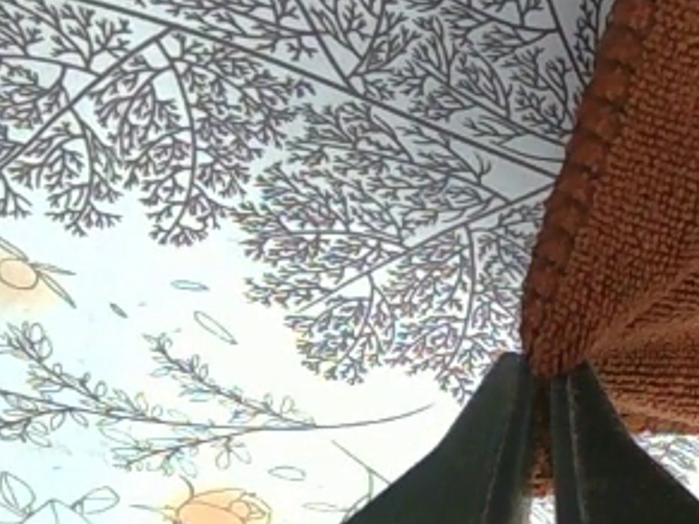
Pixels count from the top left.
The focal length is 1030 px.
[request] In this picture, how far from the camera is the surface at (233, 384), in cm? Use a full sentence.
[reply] The surface at (233, 384) is at a depth of 19.6 centimetres.
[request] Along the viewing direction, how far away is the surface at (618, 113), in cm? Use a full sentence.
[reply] The distance between the lens and the surface at (618, 113) is 13.7 centimetres.
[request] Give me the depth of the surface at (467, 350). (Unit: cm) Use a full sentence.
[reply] The estimated depth of the surface at (467, 350) from the camera is 18.4 centimetres.
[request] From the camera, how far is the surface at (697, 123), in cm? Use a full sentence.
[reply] Along the camera's viewing axis, the surface at (697, 123) is 13.7 centimetres out.
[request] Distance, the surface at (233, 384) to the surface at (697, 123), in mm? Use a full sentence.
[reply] The straight-line distance between the surface at (233, 384) and the surface at (697, 123) is 99 millimetres.
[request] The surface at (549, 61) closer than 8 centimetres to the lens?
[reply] No
